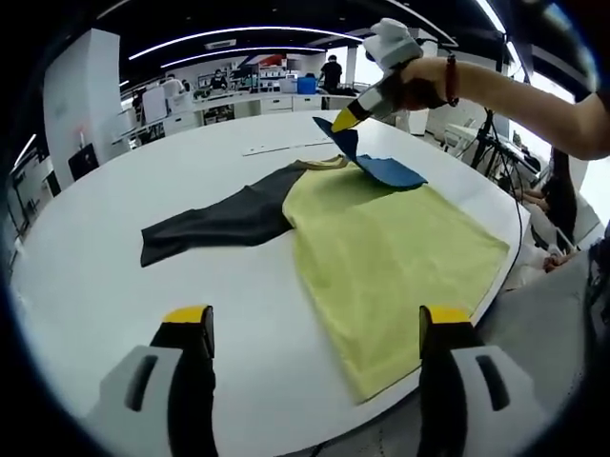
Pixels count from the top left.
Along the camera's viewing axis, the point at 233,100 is 2051 millimetres out.
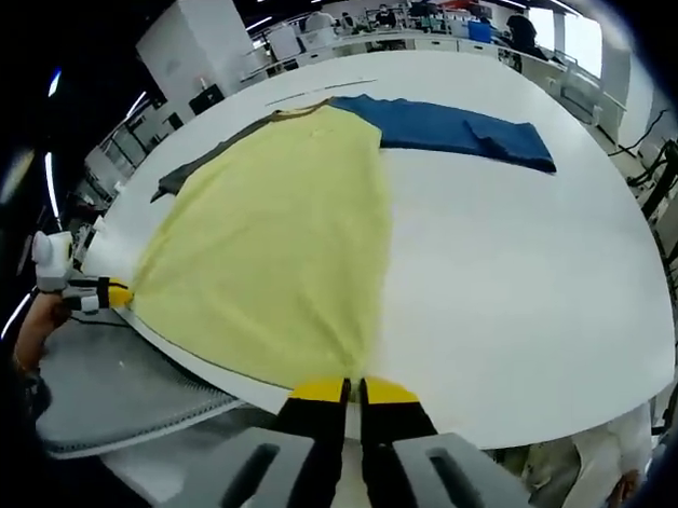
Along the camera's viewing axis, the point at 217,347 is 153 millimetres out.
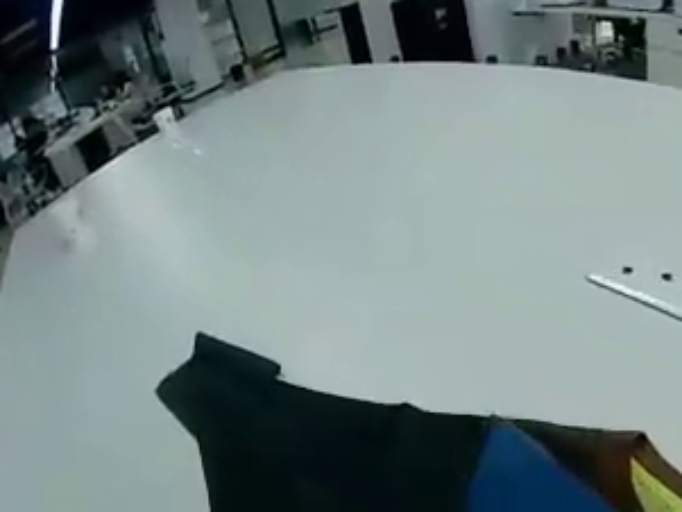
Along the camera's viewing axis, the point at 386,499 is 240 millimetres out.
